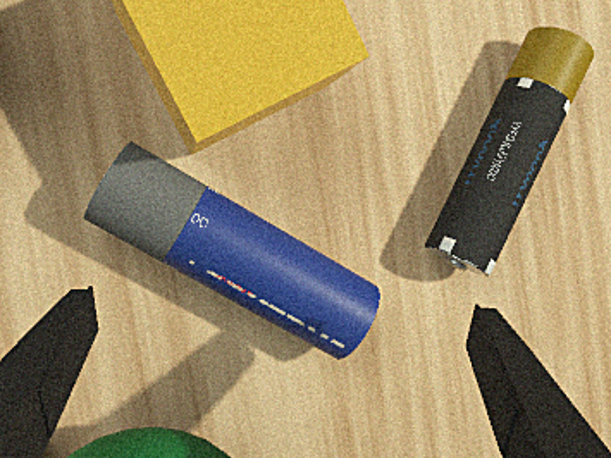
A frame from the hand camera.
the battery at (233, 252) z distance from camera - 0.14 m
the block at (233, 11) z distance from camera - 0.12 m
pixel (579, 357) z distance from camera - 0.18 m
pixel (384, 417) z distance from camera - 0.17 m
